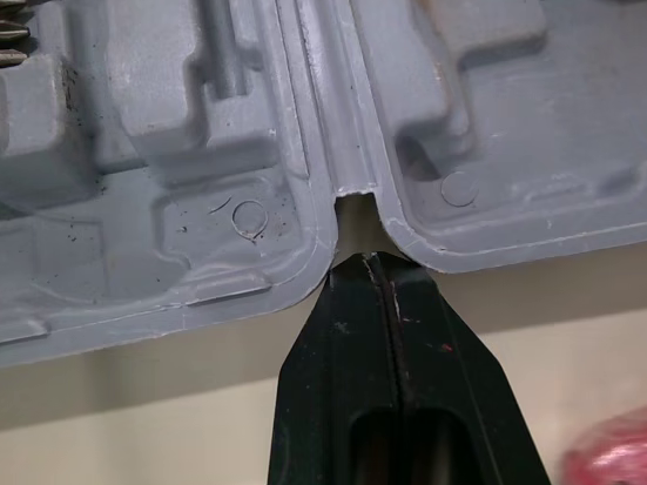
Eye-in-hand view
Prompt: Compute the depth of the spot at 154,300 in camera coordinates. Roughly is fine. Don't use digits.
Response: Nine centimetres.

Prompt: Range to the spot at 228,176? Roughly is fine. Don't use digits.
Response: Eleven centimetres.

Prompt: what is distance of the spot at 186,24 to the camera
Roughly is fine. Don't use digits.
Response: Ten centimetres.

Prompt: what depth is the spot at 136,96 at
Roughly is fine. Don't use digits.
Response: Ten centimetres.

Prompt: What is the distance between the spot at 154,300 and the spot at 315,33, measured point to point? Roughly is fine. Don't use digits.
Response: Six centimetres.

Prompt: How far from the camera would you say the spot at 536,391 is? Roughly is fine. Don't use digits.
Response: Ten centimetres.

Prompt: Can you measure the spot at 186,24 to the spot at 136,96? Roughly is fine. Don't use digits.
Response: Two centimetres.

